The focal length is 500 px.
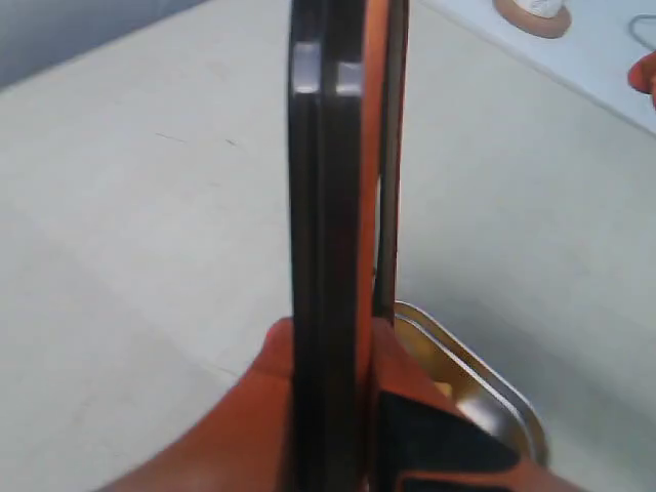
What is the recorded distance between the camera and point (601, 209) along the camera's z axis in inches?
23.00

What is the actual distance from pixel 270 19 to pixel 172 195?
1.049 ft

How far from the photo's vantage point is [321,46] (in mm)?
67

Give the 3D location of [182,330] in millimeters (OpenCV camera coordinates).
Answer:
(-107, 80, 377)

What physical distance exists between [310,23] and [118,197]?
0.41 m

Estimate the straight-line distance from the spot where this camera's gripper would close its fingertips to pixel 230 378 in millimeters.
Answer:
268

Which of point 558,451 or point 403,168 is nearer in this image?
point 558,451

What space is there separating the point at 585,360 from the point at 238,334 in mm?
305

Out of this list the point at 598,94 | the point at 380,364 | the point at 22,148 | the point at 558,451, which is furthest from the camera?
the point at 598,94

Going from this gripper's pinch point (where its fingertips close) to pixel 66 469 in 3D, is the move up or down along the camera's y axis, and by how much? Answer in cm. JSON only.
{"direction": "down", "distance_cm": 11.8}

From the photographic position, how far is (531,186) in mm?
579

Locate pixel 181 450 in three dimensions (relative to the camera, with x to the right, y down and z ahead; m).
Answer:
(-0.019, 0.030, 0.068)

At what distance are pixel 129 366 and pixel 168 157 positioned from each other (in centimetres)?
20.1

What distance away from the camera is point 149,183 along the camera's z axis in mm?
450

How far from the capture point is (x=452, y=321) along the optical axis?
44.1 centimetres

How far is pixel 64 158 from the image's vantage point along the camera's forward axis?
0.44 meters

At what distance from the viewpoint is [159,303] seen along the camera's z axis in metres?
0.39

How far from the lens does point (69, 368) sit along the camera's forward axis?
344mm

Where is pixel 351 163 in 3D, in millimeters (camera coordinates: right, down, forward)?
(3, -8, 70)

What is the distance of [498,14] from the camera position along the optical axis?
79.4 cm

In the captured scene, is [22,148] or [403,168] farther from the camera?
[403,168]

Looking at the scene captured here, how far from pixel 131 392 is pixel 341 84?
336 mm

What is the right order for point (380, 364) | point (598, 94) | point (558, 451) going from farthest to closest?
point (598, 94) > point (558, 451) > point (380, 364)

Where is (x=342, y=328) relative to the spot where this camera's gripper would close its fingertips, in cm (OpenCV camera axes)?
(0.1, -1.5, -4.1)

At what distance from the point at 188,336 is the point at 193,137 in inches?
8.19

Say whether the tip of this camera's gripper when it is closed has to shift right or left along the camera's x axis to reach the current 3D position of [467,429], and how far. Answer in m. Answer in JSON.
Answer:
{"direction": "right", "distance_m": 0.019}

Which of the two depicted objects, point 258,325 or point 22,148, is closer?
point 258,325
